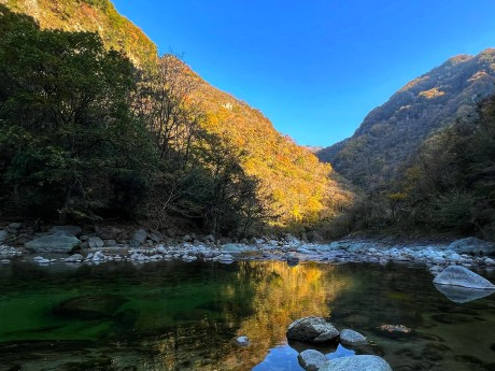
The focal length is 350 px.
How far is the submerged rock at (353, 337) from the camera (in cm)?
497.7
